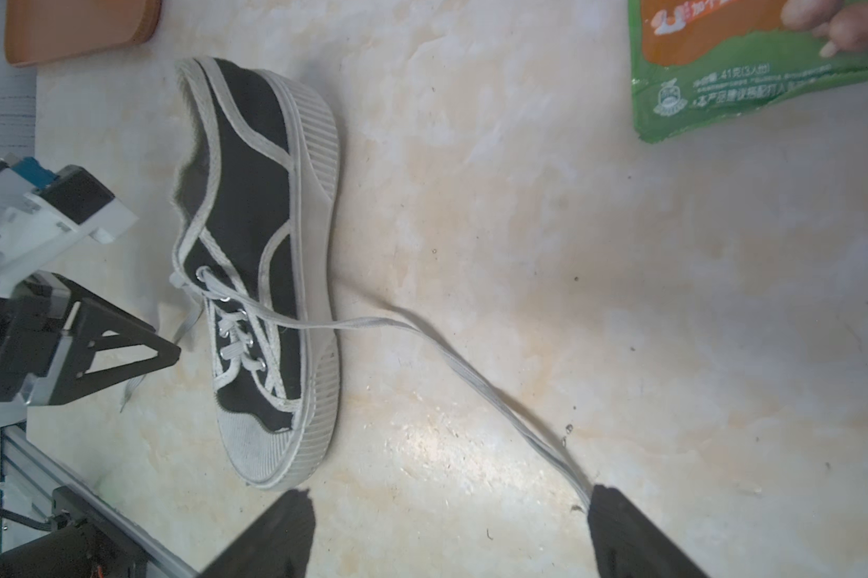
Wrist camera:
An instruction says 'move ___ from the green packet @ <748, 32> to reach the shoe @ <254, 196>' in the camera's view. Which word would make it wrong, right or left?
right

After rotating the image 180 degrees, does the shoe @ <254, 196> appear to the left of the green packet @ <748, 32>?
no

